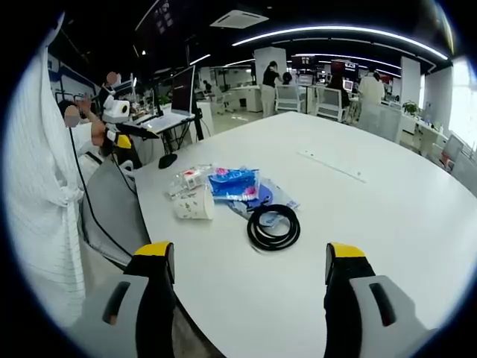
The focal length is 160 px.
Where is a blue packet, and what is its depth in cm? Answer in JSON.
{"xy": [232, 184], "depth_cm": 41.1}
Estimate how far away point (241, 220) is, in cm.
35.1
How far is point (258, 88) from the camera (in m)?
3.953
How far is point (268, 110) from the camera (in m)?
3.611
